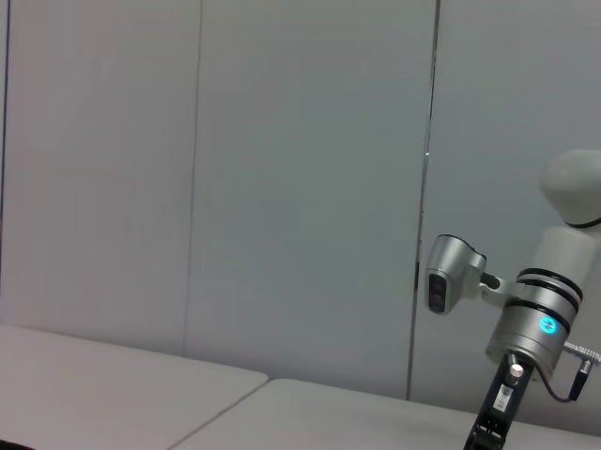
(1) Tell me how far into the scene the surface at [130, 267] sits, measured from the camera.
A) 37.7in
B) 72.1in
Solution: A
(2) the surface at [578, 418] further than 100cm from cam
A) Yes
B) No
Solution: B
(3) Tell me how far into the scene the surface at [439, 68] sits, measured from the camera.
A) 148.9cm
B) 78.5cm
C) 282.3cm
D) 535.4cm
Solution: B
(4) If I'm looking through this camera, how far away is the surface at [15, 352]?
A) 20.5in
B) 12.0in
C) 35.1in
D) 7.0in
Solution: C
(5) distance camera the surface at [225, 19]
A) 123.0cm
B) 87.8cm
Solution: B
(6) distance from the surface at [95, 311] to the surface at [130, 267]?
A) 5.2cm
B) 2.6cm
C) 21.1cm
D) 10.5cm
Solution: D
